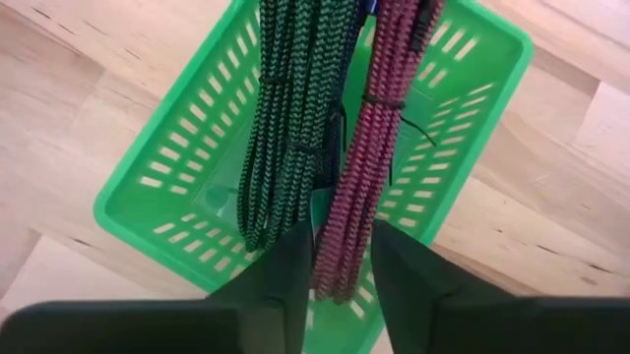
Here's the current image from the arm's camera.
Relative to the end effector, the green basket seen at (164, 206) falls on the left.
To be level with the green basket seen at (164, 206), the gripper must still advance three centimetres.
